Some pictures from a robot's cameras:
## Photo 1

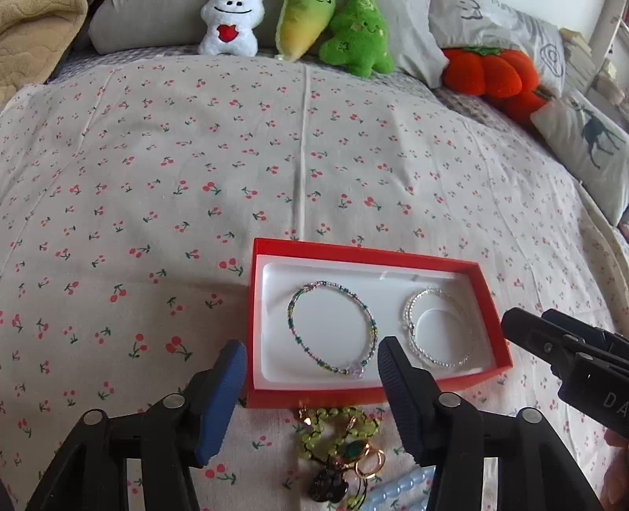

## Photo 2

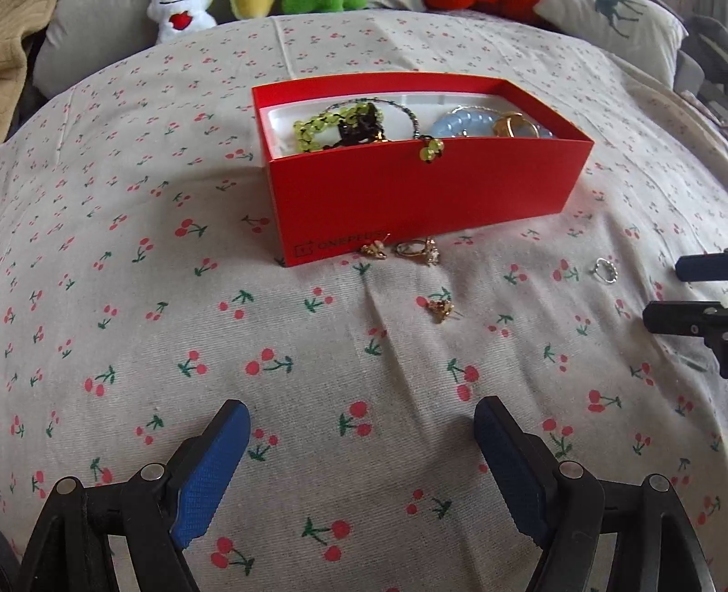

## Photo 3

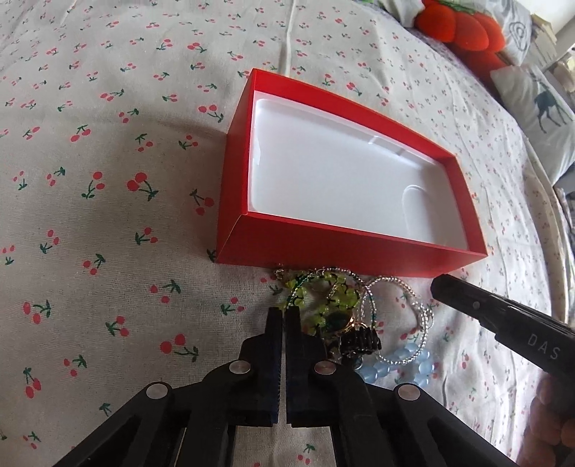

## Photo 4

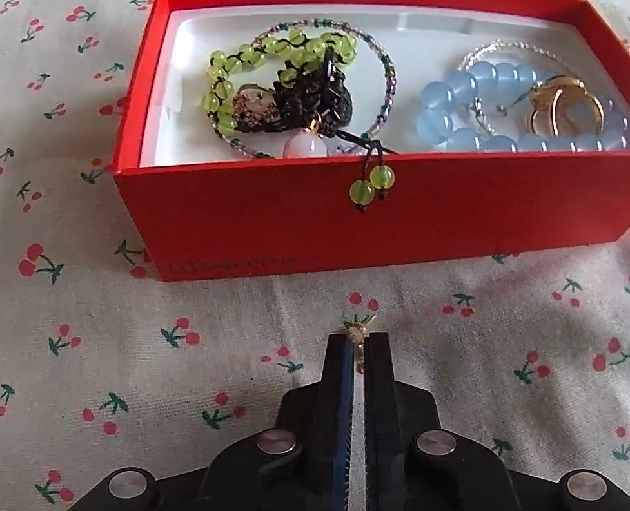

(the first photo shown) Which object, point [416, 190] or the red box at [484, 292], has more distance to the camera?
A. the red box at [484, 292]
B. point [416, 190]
B. point [416, 190]
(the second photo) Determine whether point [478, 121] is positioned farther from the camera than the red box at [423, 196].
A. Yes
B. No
A. Yes
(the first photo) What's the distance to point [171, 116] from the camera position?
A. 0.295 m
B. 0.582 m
A. 0.295 m
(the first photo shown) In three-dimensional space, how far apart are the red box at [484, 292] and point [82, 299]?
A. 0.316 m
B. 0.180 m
A. 0.316 m
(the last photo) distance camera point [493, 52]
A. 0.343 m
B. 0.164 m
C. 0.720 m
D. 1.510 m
B. 0.164 m
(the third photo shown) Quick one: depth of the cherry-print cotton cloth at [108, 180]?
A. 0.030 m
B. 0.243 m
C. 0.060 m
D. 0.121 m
D. 0.121 m
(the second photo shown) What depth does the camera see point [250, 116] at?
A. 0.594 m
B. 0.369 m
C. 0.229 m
C. 0.229 m
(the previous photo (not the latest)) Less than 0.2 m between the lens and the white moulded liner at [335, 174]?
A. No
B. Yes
B. Yes
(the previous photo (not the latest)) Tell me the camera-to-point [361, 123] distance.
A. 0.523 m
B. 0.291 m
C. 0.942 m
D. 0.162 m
D. 0.162 m
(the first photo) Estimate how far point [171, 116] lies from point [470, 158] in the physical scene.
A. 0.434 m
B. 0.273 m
A. 0.434 m
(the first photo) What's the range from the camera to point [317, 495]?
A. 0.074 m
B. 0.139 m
B. 0.139 m
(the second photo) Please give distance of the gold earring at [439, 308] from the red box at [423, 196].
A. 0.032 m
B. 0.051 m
B. 0.051 m
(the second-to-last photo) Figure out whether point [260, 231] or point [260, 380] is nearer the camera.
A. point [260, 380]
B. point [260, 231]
A. point [260, 380]
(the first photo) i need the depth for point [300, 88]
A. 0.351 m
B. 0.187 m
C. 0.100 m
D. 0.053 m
A. 0.351 m
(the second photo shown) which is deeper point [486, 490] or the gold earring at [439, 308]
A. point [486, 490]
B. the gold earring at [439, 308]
B. the gold earring at [439, 308]
